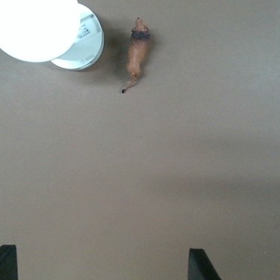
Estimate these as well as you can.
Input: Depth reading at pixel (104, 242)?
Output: Approximately 63.4 centimeters.
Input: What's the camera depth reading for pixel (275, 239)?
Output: Approximately 64.2 centimeters.
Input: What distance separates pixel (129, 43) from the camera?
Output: Approximately 57.5 centimeters.
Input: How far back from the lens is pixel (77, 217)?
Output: Approximately 62.5 centimeters.
